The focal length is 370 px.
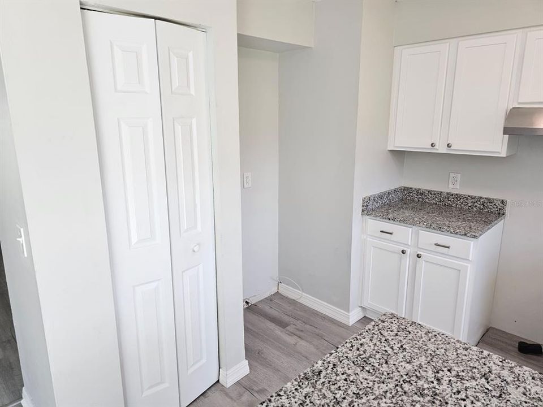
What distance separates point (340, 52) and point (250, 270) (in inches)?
72.0

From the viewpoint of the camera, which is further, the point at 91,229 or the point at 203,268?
the point at 203,268

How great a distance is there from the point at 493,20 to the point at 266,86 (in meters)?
1.56

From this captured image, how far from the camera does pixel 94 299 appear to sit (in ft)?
5.02

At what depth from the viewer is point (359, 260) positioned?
288 cm

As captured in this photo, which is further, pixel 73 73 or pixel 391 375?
pixel 73 73

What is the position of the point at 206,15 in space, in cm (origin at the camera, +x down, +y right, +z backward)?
(-88, -31, -174)

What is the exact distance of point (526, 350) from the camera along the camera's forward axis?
2512mm

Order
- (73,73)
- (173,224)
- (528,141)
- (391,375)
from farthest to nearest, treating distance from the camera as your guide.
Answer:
(528,141) → (173,224) → (73,73) → (391,375)

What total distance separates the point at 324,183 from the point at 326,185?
20mm

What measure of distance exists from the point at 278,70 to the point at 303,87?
29 cm

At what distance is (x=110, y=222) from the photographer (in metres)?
1.59

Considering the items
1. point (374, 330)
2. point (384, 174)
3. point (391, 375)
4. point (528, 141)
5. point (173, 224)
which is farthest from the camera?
point (384, 174)

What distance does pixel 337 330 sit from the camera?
283cm

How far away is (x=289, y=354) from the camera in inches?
100

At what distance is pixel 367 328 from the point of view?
1148 mm

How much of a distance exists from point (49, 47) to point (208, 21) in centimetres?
73

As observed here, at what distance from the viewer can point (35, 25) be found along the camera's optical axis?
4.12ft

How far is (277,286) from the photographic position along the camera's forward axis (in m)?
3.41

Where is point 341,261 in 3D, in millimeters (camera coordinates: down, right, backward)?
(448, 539, -2871)

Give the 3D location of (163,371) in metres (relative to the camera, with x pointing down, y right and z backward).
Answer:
(0.86, -0.55, -1.89)

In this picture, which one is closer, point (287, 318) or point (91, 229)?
point (91, 229)

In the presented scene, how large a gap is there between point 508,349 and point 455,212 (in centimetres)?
101
